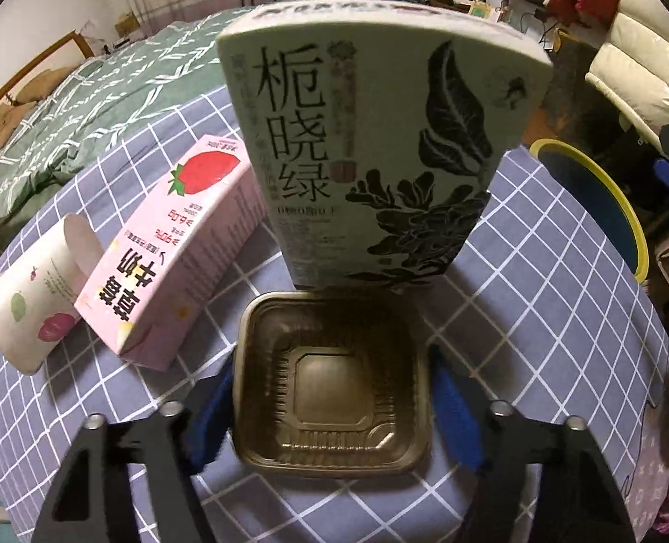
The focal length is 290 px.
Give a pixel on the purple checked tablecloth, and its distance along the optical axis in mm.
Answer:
(544, 322), 130 mm

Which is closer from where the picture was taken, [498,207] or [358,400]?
[358,400]

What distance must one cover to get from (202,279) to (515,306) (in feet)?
0.540

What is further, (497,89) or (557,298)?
(557,298)

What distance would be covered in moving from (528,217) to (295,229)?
163 millimetres

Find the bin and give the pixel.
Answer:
(615, 195)

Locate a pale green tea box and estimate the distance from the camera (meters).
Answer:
(372, 158), 0.070 meters

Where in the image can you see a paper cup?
[39,299]

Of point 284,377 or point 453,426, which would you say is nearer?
point 453,426

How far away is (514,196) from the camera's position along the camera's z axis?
0.565 feet

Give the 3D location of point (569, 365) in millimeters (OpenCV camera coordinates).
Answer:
(136, 53, 117)

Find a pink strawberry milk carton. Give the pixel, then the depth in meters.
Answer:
(171, 261), 0.106 meters

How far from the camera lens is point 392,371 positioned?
10.6 cm

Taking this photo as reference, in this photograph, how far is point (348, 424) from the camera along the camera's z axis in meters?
0.097

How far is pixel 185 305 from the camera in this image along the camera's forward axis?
0.403ft

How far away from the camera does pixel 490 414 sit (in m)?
0.068

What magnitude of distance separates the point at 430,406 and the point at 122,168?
254 millimetres

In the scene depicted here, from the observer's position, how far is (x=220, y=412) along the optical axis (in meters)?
0.081

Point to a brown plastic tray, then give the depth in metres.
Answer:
[329, 382], 0.105 metres

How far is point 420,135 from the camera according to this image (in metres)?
0.062

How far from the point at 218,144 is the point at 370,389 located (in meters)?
0.143

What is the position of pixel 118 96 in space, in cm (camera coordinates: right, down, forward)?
(-78.2, -64.9, 67.2)

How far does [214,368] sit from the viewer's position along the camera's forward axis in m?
0.124
